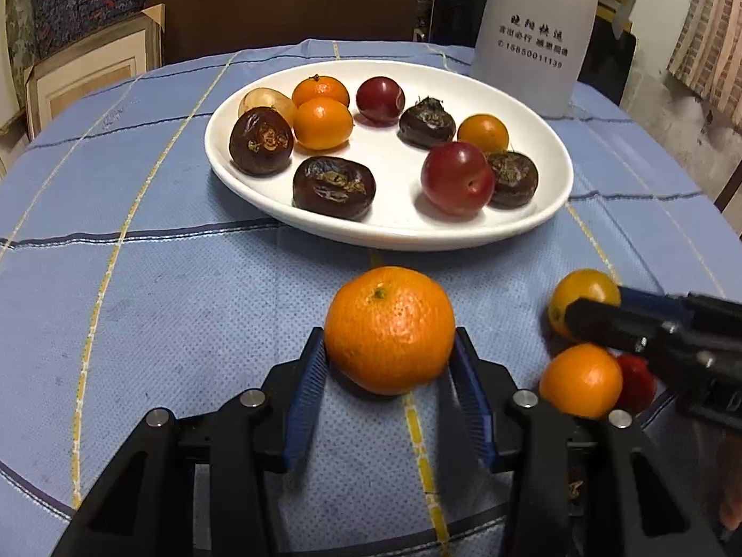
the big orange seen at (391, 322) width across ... 4 cm
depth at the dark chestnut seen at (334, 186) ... 16 cm
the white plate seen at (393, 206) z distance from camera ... 19 cm
